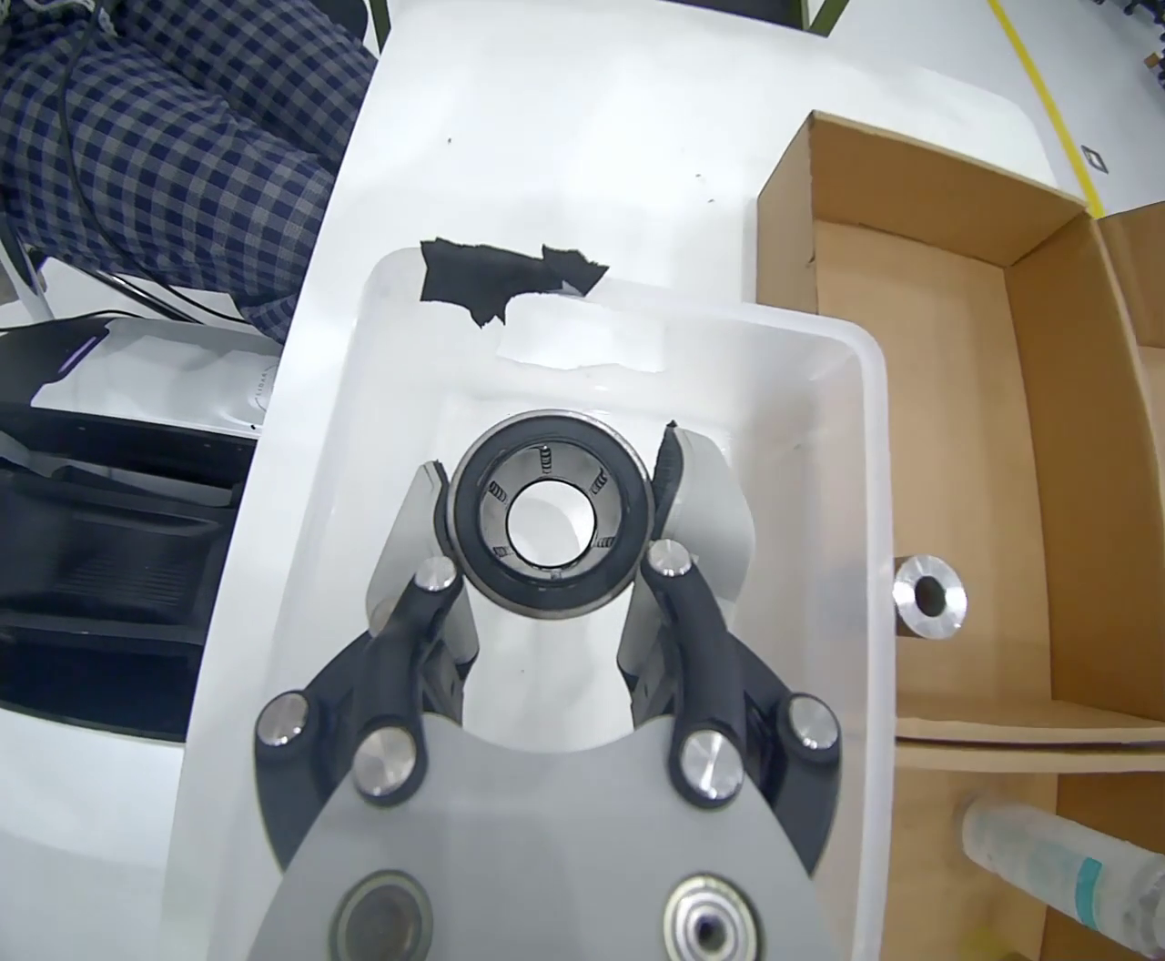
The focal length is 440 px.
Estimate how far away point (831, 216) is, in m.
0.291
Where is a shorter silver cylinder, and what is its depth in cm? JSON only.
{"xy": [928, 589], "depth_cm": 18.9}
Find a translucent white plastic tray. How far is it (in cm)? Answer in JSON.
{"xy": [790, 391], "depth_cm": 20.0}
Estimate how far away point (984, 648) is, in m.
0.227
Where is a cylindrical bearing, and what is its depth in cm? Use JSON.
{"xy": [520, 579], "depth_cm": 10.2}
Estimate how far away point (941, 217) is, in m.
0.274
